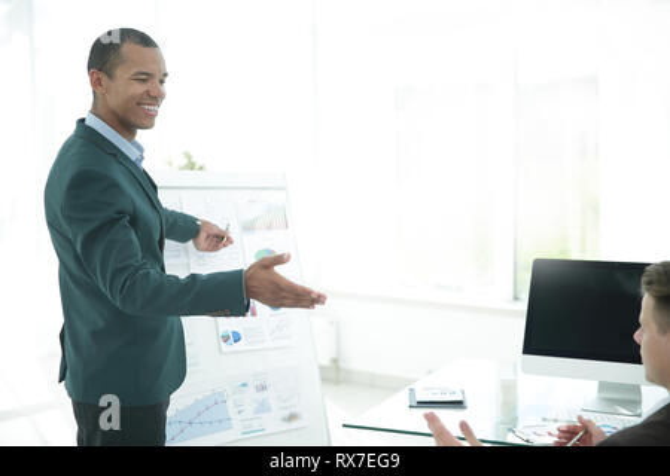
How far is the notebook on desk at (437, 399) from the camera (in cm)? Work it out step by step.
Edge pixels: (408, 398), (465, 398)
Physical span ~ 18.4 cm
Apparent span = 465 - 408 = 57 px
Focal length ~ 660 px
Distance from the camera = focal length * physical span / apparent span = 660 * 18.4 / 57 = 213.1 cm
